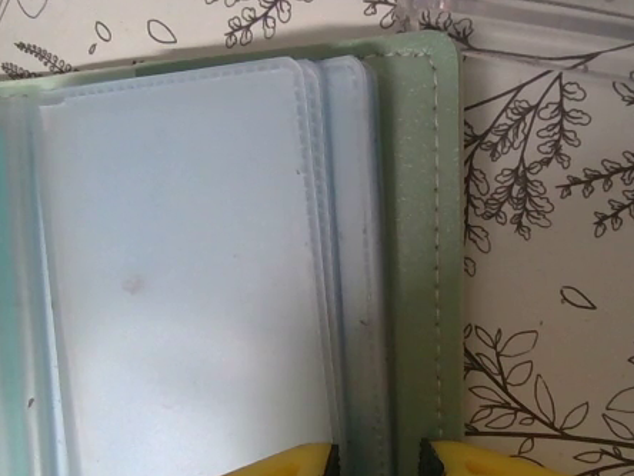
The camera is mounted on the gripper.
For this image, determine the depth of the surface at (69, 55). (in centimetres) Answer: 11.5 cm
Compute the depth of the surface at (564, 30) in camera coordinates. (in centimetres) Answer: 8.0 cm
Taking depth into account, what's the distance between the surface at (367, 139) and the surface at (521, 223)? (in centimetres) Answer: 2.8 cm
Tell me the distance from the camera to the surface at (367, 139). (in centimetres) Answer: 8.9 cm
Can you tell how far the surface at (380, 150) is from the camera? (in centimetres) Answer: 9.0 cm
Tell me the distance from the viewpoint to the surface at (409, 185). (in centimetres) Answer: 8.9 cm
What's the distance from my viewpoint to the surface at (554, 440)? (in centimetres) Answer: 8.5 cm
